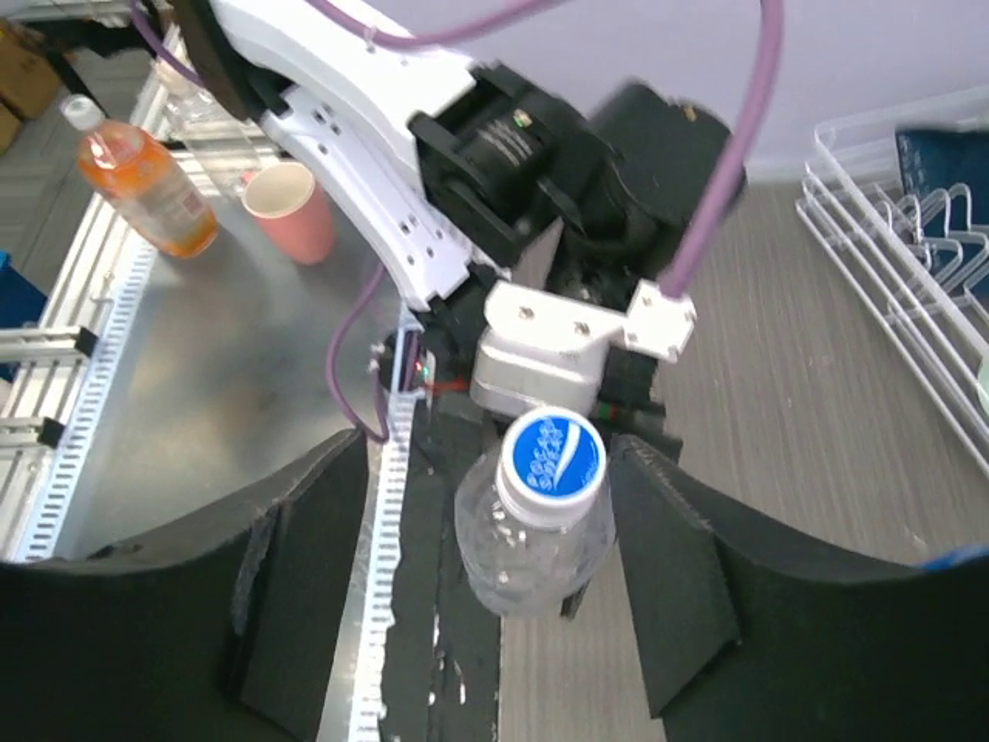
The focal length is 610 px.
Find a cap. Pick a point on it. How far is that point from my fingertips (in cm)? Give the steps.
Where the fingertips would meet: at (485, 443), depth ~ 14.9 cm
Cap: at (553, 459), depth ~ 16.7 cm
Ahead = object depth - fingertip depth = 16.7 - 14.9 = 1.8 cm
Right of the fingertips ~ 1.9 cm
Down from the fingertips ~ 0.7 cm
Distance = sqrt(ahead**2 + right**2 + down**2) = sqrt(1.8**2 + 1.9**2 + 0.7**2) = 2.7 cm
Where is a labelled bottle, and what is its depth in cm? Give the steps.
Location: (129, 169)
Edges: (108, 201), (163, 146)
Size in pixels = sqrt((163 - 108)**2 + (201 - 146)**2) = 78 px
Actual size ~ 8.7 cm
Distance from the camera = focal length * actual size / size in pixels = 610 * 8.7 / 78 = 68.0 cm
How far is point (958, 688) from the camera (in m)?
0.041
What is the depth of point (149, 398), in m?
0.689
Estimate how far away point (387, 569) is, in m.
0.576
